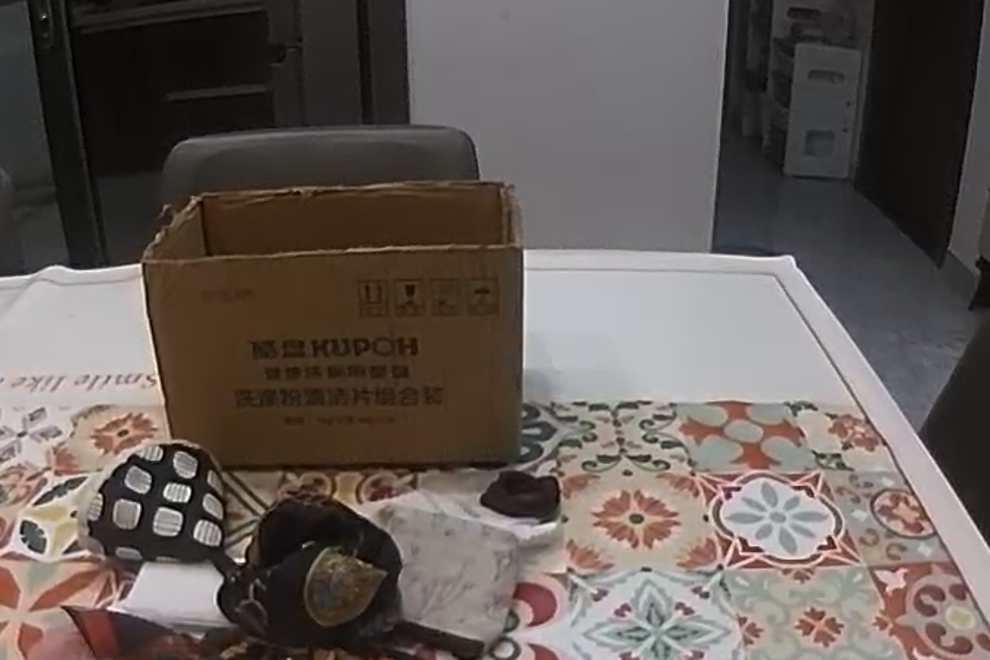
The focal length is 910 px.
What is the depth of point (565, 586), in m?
0.502
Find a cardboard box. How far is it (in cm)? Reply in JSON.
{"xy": [320, 322], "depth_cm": 53.5}
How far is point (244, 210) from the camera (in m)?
0.641
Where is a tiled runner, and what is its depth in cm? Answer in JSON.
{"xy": [738, 550], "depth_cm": 52.6}
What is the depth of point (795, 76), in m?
3.365
